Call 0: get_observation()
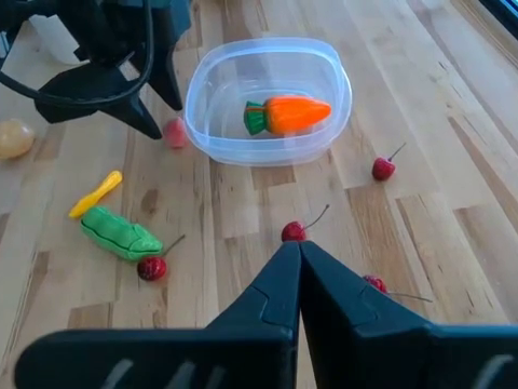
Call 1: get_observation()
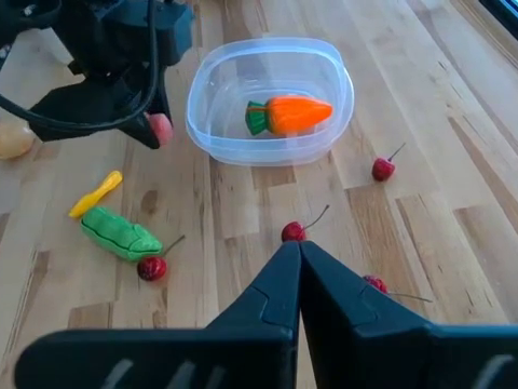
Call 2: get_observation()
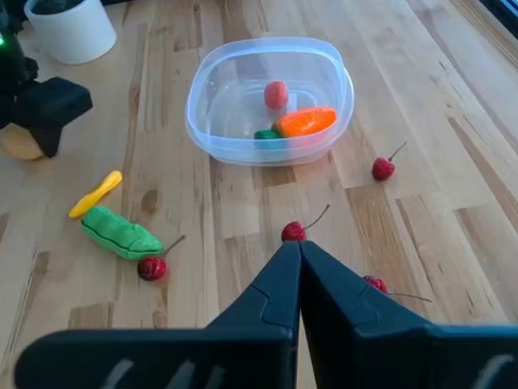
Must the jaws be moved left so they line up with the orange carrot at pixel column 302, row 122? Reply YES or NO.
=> NO
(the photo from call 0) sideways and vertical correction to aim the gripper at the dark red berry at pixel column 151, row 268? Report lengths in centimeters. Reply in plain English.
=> Along its own axes, the gripper should go toward the dark red berry at pixel column 151, row 268 by 11.3 cm left and 11.3 cm down.
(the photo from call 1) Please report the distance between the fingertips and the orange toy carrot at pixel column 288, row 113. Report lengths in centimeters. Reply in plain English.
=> The orange toy carrot at pixel column 288, row 113 sits 29.0 cm from the gripper's fingertips.
